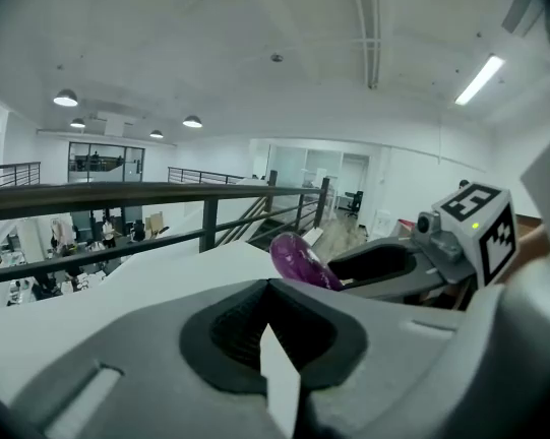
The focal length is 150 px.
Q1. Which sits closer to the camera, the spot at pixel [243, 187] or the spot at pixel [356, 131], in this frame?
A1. The spot at pixel [243, 187] is the nearer one.

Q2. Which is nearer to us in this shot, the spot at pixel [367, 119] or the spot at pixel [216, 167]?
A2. Should be the spot at pixel [367, 119].

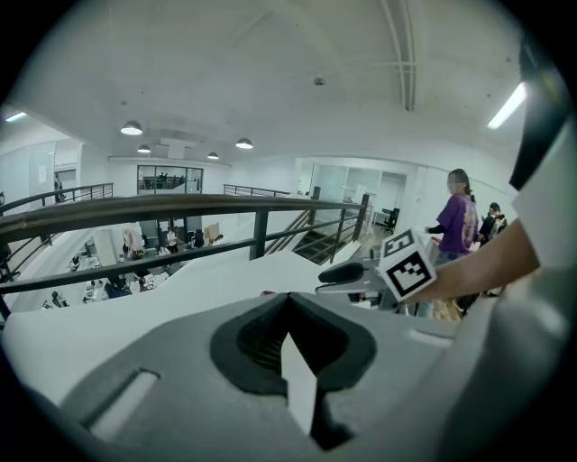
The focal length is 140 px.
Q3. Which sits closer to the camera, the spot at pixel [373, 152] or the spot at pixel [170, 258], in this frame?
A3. The spot at pixel [170, 258] is the nearer one.

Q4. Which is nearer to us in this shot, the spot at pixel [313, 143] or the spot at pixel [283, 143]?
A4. Should be the spot at pixel [313, 143].

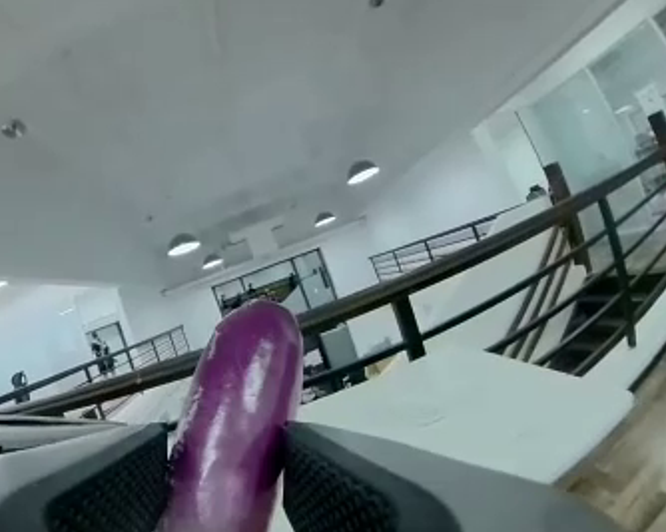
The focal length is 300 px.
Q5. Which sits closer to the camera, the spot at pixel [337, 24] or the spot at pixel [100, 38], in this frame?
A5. The spot at pixel [100, 38] is the nearer one.

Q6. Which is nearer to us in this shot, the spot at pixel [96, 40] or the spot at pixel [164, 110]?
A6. Should be the spot at pixel [96, 40].

